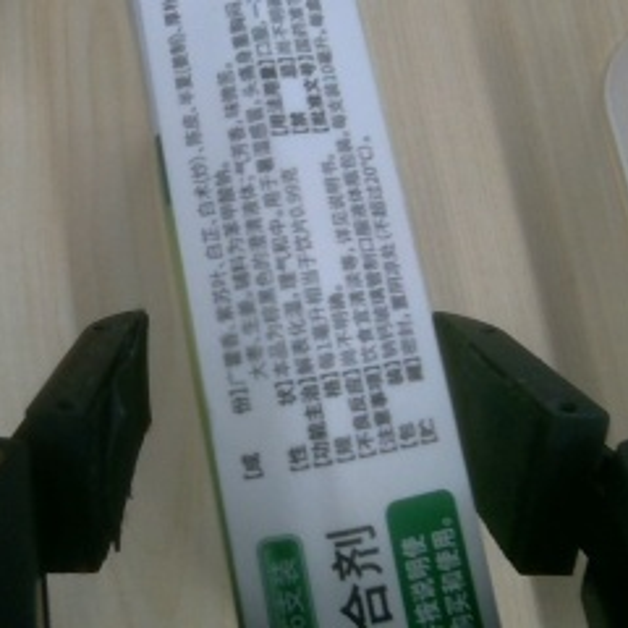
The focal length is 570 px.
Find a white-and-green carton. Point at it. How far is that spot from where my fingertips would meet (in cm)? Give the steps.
Where the fingertips would meet: at (279, 347), depth ≈ 11.2 cm
White-and-green carton: at (338, 459), depth ≈ 6.1 cm
Ahead = object depth - fingertip depth = 6.1 - 11.2 = -5.1 cm
Right of the fingertips ≈ 0.2 cm
Down from the fingertips ≈ 0.9 cm
Total distance = sqrt(ahead^2 + right^2 + down^2) = sqrt((-5.1)^2 + 0.2^2 + 0.9^2) = 5.2 cm
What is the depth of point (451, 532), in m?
0.06
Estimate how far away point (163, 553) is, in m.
0.15
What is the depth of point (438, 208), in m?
0.17
